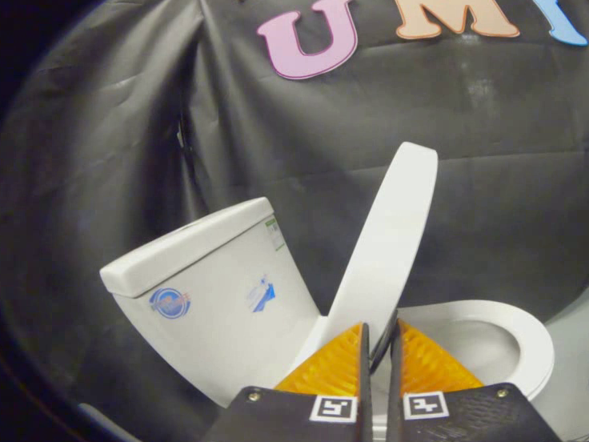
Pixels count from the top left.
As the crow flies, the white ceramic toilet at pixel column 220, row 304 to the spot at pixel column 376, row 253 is 29.0 cm.
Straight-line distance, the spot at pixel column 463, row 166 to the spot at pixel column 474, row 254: 28.2 cm.
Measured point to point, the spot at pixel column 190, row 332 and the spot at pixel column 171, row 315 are 3.8 cm apart.
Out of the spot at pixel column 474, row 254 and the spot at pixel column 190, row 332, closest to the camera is the spot at pixel column 190, row 332.
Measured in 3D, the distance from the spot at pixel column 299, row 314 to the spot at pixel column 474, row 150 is 60.9 cm.
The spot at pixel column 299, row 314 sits 51.9 cm from the camera.
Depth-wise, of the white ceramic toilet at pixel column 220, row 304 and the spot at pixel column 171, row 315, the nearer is the spot at pixel column 171, row 315.
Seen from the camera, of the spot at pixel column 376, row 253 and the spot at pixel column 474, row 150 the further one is the spot at pixel column 474, row 150.
